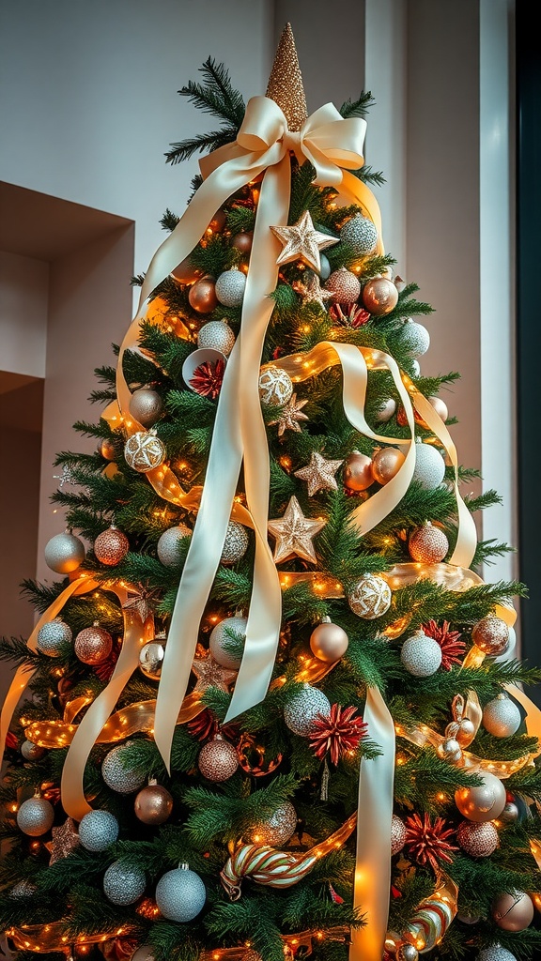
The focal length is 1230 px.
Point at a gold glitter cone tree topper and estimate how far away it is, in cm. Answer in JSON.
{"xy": [287, 82], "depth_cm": 234.2}
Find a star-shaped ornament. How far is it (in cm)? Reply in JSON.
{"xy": [302, 242], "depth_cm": 211.7}
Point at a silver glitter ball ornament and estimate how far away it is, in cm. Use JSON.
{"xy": [180, 894], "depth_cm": 180.3}
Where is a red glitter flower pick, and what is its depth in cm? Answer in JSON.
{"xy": [337, 732], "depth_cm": 181.1}
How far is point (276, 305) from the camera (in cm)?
211.4
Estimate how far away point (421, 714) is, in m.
1.97
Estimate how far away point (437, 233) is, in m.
3.12
